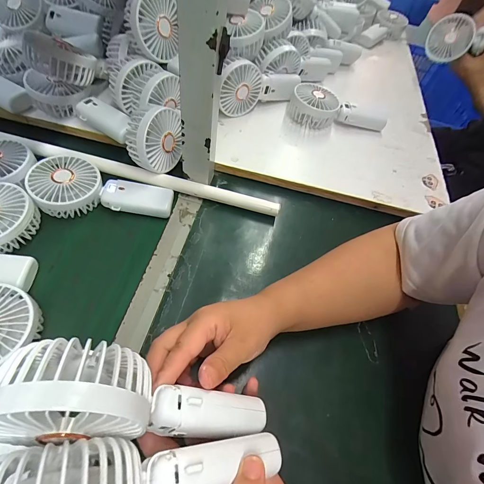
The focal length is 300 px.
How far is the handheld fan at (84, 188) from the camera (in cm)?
41.7
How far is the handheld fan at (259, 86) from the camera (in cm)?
53.2
